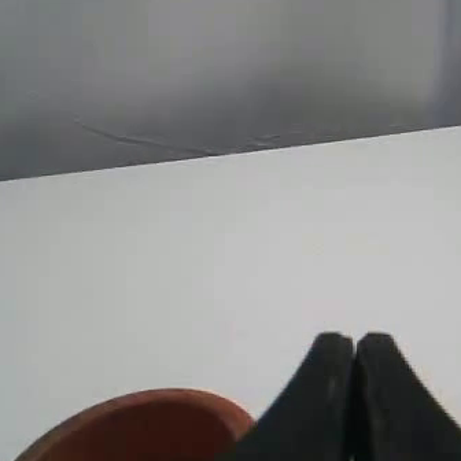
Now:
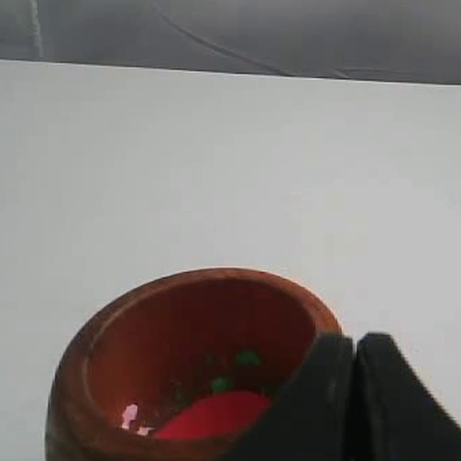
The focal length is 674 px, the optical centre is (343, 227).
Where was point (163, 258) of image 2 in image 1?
[99, 372]
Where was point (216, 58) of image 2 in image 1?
[132, 150]
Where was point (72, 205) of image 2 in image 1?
out of view
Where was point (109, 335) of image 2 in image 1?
out of view
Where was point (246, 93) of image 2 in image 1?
[166, 182]
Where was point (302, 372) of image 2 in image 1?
on the gripper
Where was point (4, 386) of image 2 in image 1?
out of view
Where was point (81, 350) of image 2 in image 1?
out of view
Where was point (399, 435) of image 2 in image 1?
on the gripper
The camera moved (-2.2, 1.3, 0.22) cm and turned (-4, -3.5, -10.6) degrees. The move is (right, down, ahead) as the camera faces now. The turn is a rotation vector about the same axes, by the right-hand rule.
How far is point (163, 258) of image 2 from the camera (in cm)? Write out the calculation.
In image 1: (99, 372)
Lens distortion: small
Corrected for the turn = (99, 372) rotated by (4, 3.5, 10.6) degrees = (129, 279)
Disparity in x = 129 - 163 = -34 px
Pixels from centre = 129 - 343 = -214 px
Depth = (focal length · move right - pixels from centre · move ahead) / disparity = (674 · (-2.2) - (-214) · 0.22) / (-34) = (-1482.8 - (-47.08)) / (-34) = -1435.72 / (-34) = 42.2 cm
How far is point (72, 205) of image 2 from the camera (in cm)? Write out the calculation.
In image 1: out of view, so can't triangulate
Estimated depth ≈ 47.3 cm
